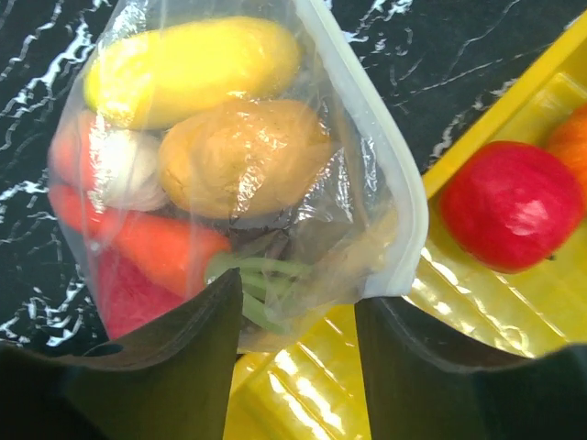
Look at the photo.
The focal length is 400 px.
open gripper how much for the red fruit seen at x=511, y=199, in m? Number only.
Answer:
0.071
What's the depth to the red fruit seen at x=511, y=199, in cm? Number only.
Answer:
21.8
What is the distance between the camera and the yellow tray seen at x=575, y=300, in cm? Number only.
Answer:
27.5
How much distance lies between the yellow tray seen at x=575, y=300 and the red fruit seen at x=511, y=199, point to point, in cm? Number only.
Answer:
11.6
